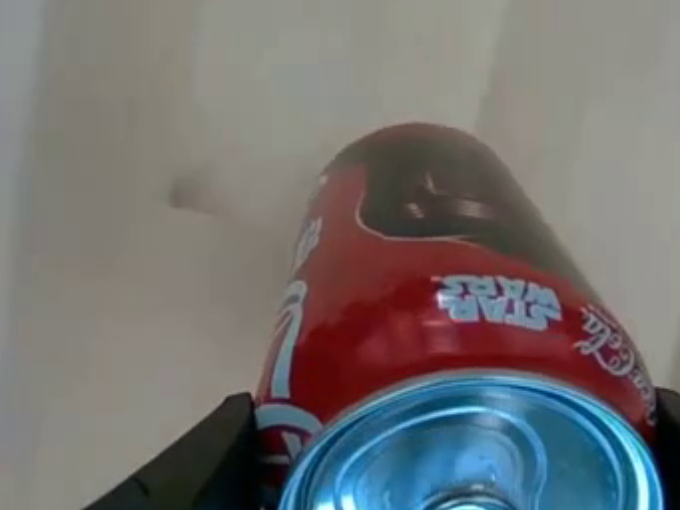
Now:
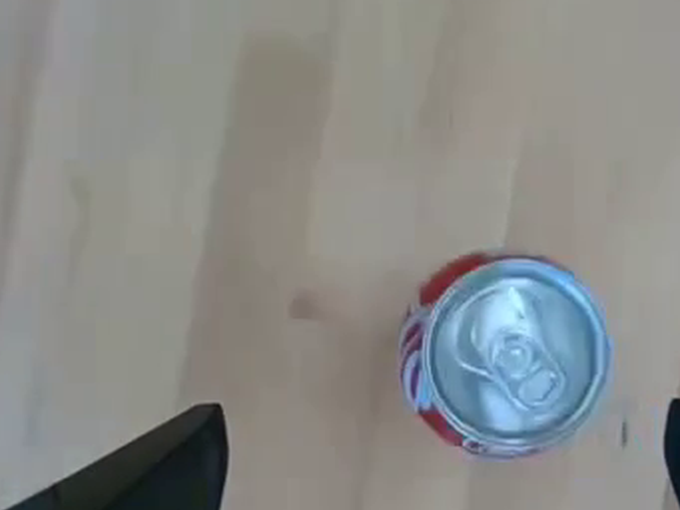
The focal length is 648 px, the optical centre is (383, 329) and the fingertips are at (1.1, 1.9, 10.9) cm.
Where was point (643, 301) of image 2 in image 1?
[648, 219]
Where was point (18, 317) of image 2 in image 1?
out of view
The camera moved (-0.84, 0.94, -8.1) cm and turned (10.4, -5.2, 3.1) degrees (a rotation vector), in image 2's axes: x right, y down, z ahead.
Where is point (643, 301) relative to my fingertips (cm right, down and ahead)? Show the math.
In image 1: (648, 219)
Lens distortion: small
Without the rotation = (648, 219) rotated by (-10.4, 5.2, -3.1) degrees = (711, 320)
Disparity in x = 711 − 643 = 68 px
Pixels from centre = 711 − 383 = 328 px
Depth = (focal length × move right − pixels from centre × move ahead) ÷ disparity = (648 × (-0.84) − 328 × (-8.1)) ÷ 68 = (-544.32 − (-2656.8)) ÷ 68 = 2112.48 ÷ 68 = 31.1 cm
Right of the camera = (x − centre x) × depth ÷ focal length = (643 − 383) × 31.1 ÷ 648 = 12.5 cm
Down from the camera = (y − centre y) × depth ÷ focal length = (301 − 329) × 31.1 ÷ 648 = -1.3 cm
From the fingertips = (right, down, depth) − fingertips = (12.5, -1.3, 31.1) − (1.1, 1.9, 10.9) = (11.4, -3.2, 20.2) cm
Would the fingertips close on that exact spot? no
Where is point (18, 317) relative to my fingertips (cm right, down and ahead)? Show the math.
In image 1: out of view, so can't triangulate
Depth by eye ≈ 30.5 cm
Right of the camera = (x − centre x) × depth ÷ focal length = (18 − 383) × 30.5 ÷ 648 = -17.2 cm
Down from the camera = (y − centre y) × depth ÷ focal length = (317 − 329) × 30.5 ÷ 648 = -0.6 cm
From the fingertips = (right, down, depth) − fingertips = (-17.2, -0.6, 30.5) − (1.1, 1.9, 10.9) = (-18.3, -2.5, 19.6) cm
Would the fingertips close on that exact spot? no
